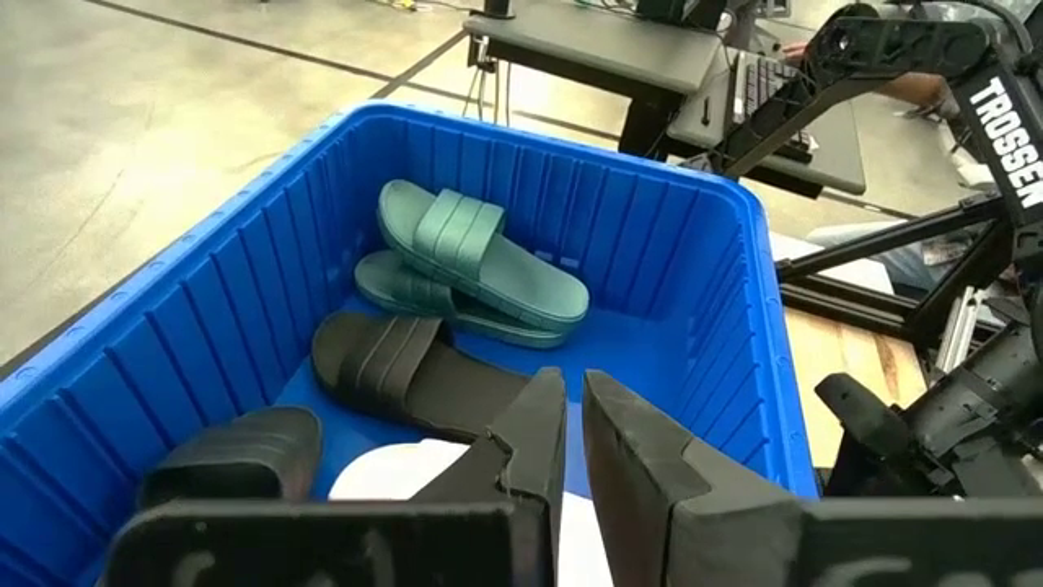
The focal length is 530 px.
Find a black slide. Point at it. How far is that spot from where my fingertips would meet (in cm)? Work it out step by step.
Where the fingertips would meet: at (575, 391), depth ≈ 11.0 cm
Black slide: at (393, 372), depth ≈ 47.9 cm
Forward = object depth - fingertip depth = 47.9 - 11.0 = 36.9 cm
Right of the fingertips ≈ -13.0 cm
Down from the fingertips ≈ 4.8 cm
Total distance = √(forward² + right² + down²) = √(36.9² + (-13.0)² + 4.8²) = 39.4 cm
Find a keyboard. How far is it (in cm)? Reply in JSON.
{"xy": [761, 74], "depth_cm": 109.1}
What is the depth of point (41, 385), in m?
0.28
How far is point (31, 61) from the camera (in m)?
2.50
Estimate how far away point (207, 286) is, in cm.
37.8
